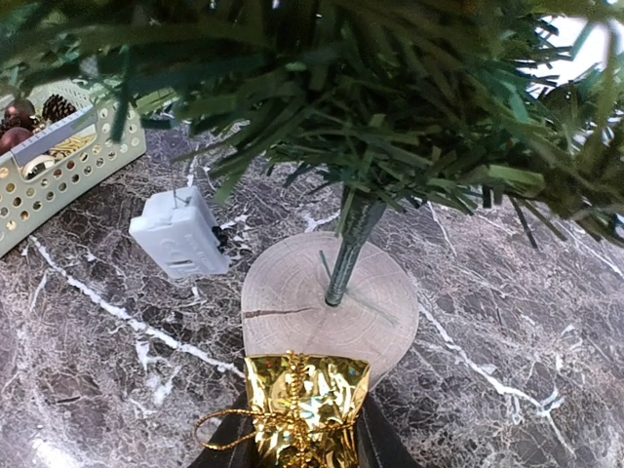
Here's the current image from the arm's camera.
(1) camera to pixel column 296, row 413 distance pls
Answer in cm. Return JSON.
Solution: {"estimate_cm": 7.0}
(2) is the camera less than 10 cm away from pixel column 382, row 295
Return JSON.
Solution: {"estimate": false}
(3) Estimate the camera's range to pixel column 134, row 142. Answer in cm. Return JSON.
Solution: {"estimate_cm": 29.7}
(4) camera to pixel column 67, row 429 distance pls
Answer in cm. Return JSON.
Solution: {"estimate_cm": 13.7}
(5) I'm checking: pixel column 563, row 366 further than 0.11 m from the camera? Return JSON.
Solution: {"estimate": true}
